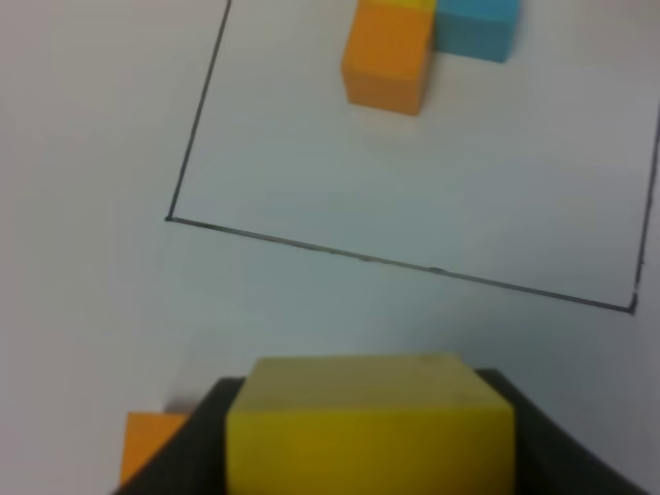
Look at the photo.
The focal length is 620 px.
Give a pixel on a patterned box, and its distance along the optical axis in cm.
Not visible.
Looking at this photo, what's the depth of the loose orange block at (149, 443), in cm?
29.0
